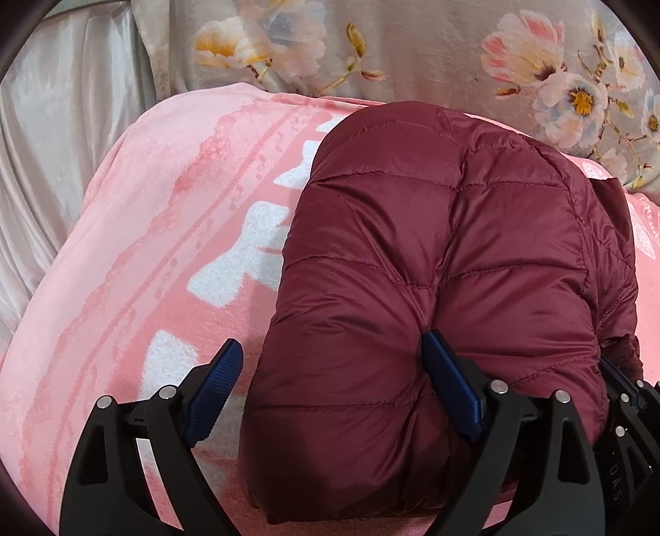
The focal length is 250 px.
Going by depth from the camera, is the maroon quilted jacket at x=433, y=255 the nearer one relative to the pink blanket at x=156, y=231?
Yep

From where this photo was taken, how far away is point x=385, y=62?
33.3 cm

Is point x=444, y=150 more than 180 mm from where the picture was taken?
Nope

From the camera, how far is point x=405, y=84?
36.4 cm

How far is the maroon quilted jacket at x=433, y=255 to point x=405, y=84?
41.8 cm

